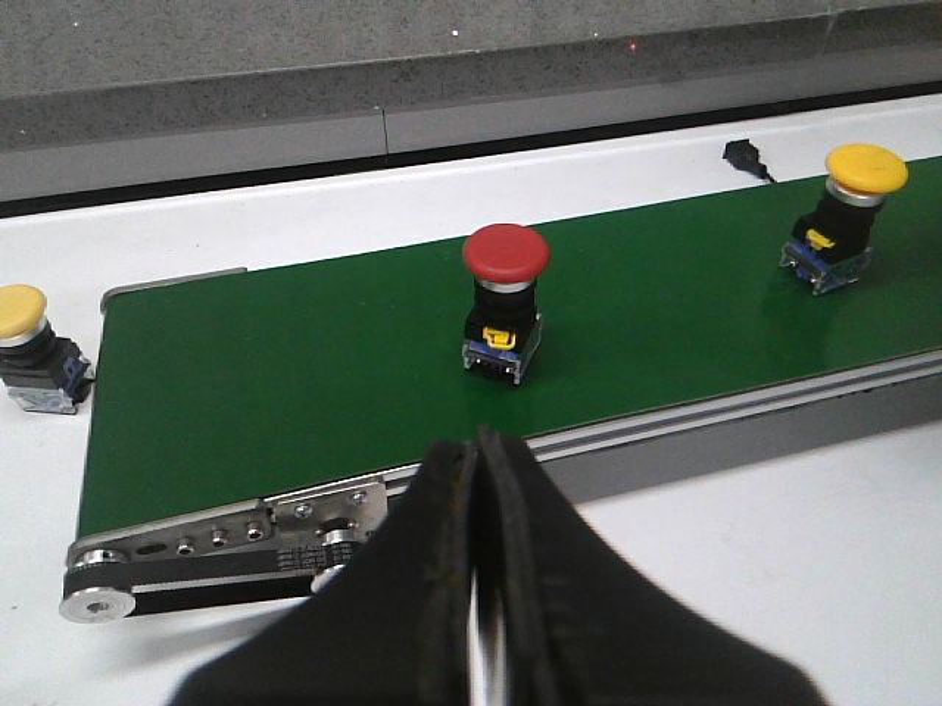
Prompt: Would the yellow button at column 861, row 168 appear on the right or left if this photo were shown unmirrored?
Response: right

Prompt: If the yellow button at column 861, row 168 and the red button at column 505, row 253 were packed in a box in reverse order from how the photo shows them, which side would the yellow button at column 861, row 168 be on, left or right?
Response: left

